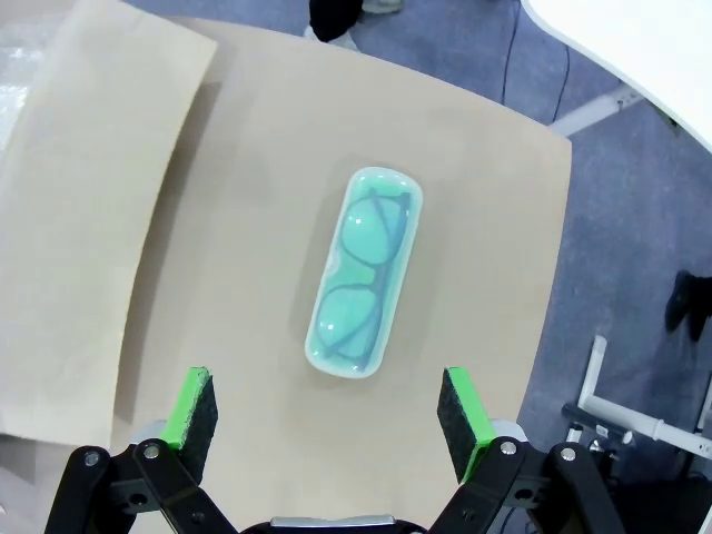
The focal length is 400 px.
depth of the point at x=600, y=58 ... 39.2 cm.
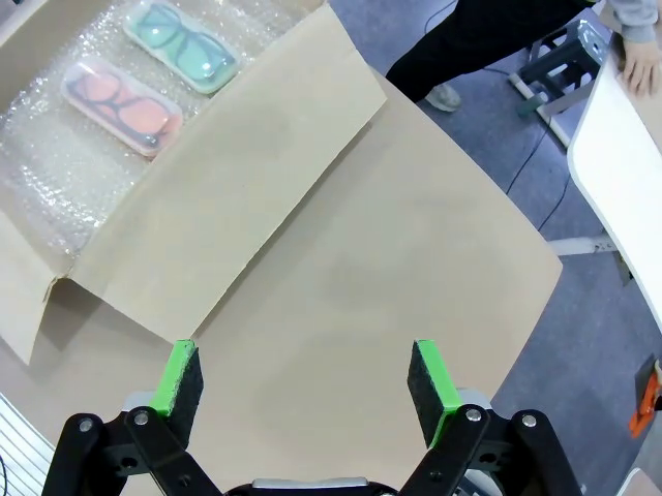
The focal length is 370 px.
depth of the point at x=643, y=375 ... 169.3 cm.
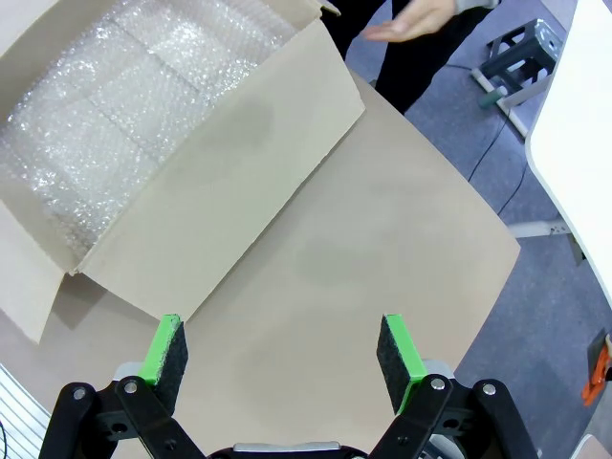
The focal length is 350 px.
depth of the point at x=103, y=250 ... 26.3 cm.
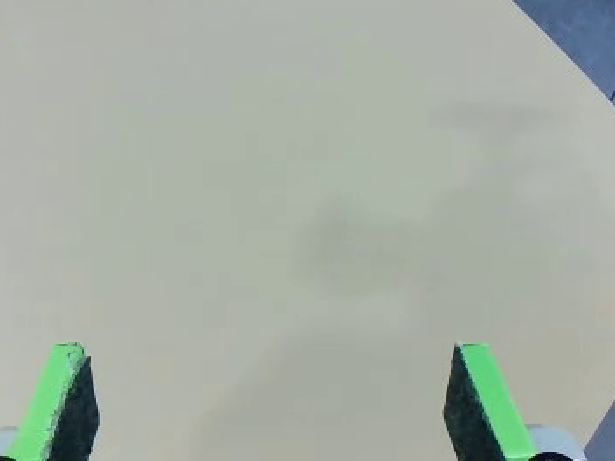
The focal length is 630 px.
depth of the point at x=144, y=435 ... 37.2 cm.
